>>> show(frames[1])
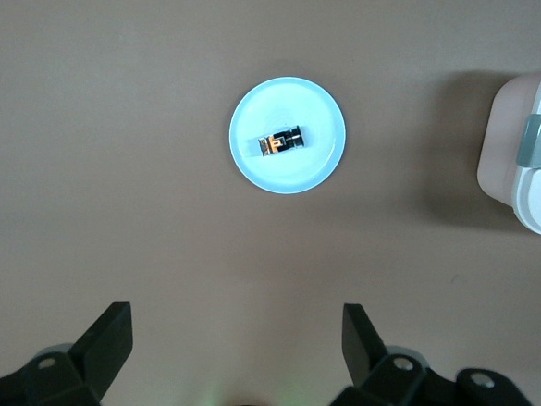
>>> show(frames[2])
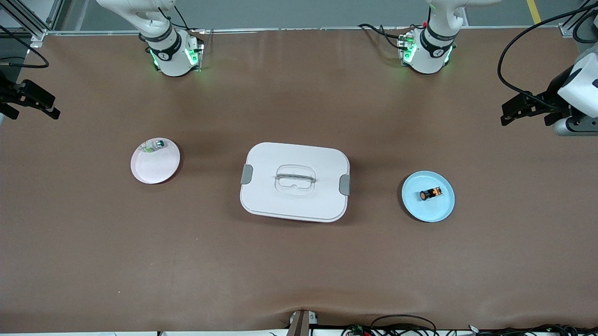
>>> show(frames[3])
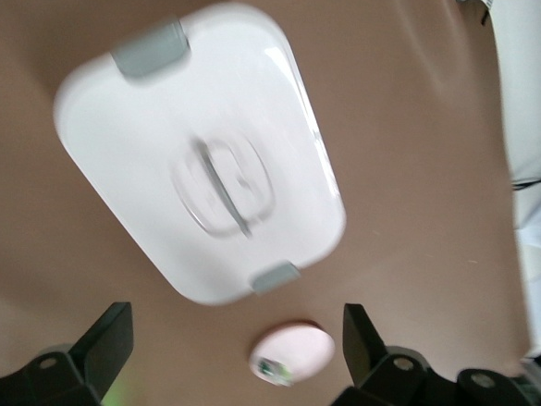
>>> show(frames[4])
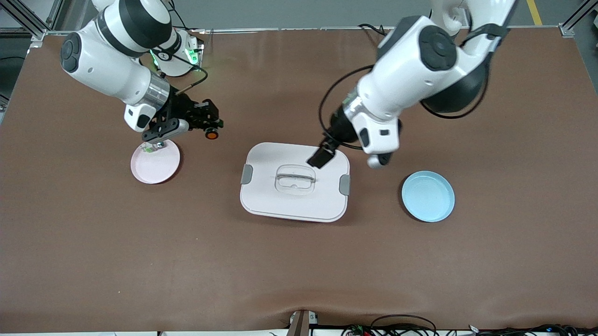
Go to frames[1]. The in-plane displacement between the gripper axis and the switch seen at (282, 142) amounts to 4.4 cm to the right and 9.7 cm up.
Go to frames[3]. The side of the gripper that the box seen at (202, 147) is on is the left.
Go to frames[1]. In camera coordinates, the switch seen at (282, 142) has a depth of 55.6 cm.
